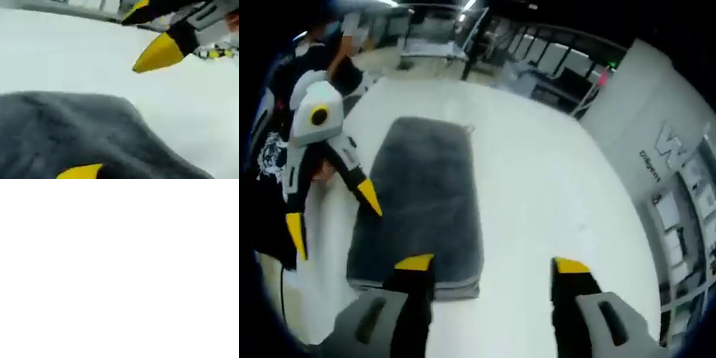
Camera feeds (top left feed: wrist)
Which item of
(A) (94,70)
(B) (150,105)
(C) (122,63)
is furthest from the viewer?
(C) (122,63)

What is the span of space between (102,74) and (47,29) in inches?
14.21

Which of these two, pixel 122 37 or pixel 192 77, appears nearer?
pixel 192 77

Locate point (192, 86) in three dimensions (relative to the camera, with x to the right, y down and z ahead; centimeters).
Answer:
(19.2, -0.8, 48.3)

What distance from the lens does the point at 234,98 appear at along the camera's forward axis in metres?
0.48

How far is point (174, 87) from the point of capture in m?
0.45

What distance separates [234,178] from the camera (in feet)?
0.63

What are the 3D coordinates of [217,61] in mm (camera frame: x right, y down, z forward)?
(545, -159, 982)

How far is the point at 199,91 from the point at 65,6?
6.496 ft

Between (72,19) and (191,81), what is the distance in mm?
688

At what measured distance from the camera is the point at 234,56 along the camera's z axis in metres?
1.08

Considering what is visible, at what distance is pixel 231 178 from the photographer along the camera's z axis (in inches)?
7.62

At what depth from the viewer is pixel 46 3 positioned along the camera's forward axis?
1.88m

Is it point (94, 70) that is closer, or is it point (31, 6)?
point (94, 70)

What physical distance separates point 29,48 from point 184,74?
449 millimetres

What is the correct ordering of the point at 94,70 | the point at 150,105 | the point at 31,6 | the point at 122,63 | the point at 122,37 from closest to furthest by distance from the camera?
the point at 150,105
the point at 94,70
the point at 122,63
the point at 122,37
the point at 31,6

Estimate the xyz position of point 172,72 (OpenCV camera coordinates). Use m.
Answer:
(0.156, -0.050, 0.554)

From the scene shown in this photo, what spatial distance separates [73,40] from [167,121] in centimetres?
41.7

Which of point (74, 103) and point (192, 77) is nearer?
point (74, 103)

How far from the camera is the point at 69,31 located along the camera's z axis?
685mm

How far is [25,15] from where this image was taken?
0.77 m

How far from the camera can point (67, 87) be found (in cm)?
32.2

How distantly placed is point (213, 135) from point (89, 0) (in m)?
2.31
